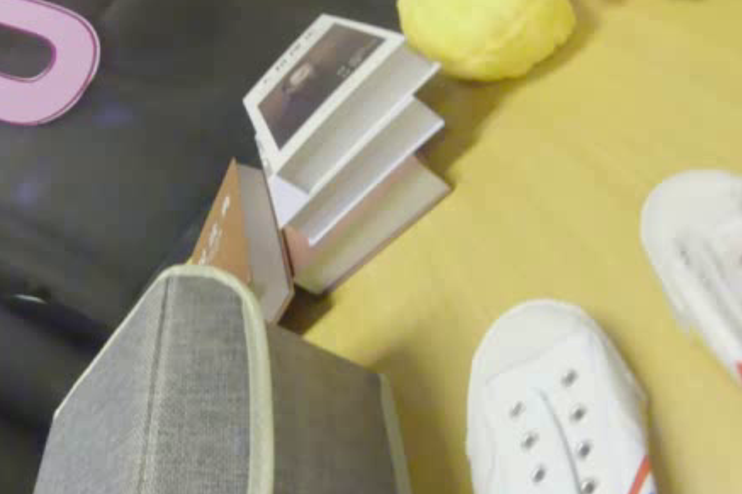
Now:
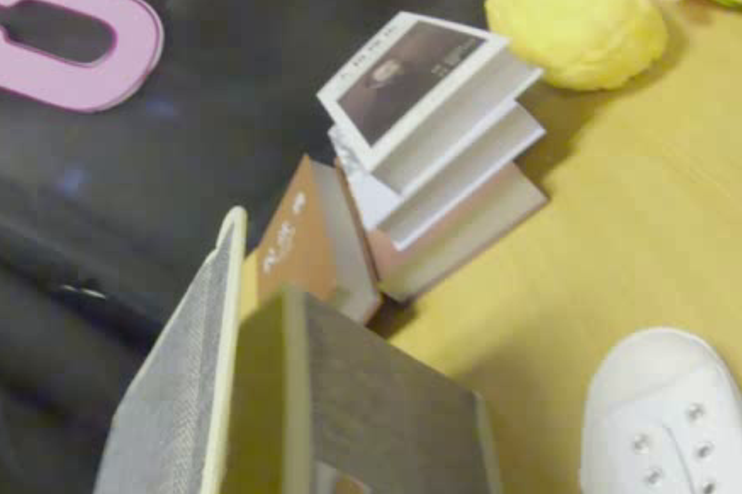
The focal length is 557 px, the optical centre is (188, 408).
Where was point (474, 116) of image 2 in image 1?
[374, 113]
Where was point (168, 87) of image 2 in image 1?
[111, 97]
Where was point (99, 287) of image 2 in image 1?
[48, 295]
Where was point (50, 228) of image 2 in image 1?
out of view
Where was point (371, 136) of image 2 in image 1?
[280, 139]
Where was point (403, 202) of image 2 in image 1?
[311, 200]
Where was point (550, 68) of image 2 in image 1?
[451, 61]
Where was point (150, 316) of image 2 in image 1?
[97, 321]
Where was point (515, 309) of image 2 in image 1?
[418, 295]
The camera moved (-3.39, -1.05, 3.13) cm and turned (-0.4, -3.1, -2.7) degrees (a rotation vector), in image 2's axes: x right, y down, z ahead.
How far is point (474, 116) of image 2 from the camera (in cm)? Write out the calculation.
Match in image 1: (374, 113)
Lens distortion: too large to triangulate
Depth ≈ 31.1 cm
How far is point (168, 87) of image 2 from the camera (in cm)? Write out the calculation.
Match in image 1: (111, 97)
Lens distortion: too large to triangulate
Depth ≈ 77.2 cm
